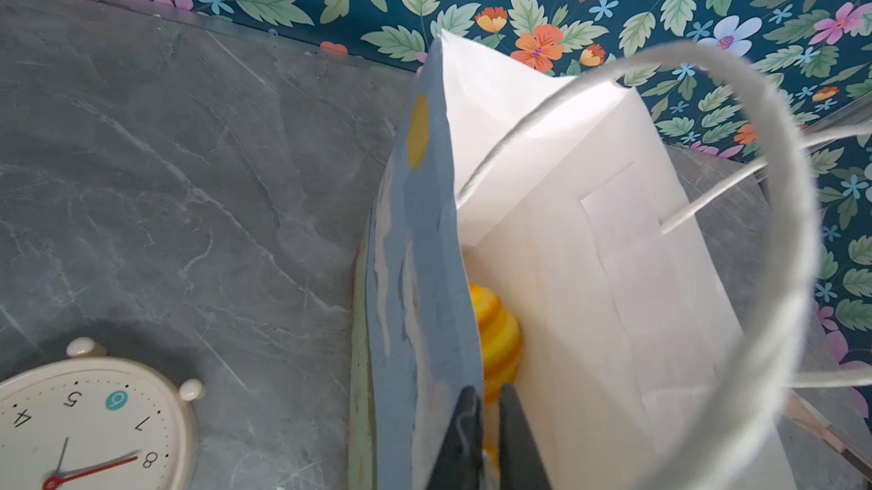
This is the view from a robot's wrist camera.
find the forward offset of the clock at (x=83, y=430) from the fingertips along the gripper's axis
8.3 centimetres
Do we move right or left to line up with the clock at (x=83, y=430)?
left
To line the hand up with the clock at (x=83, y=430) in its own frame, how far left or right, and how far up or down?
left 24.3 centimetres and down 13.3 centimetres
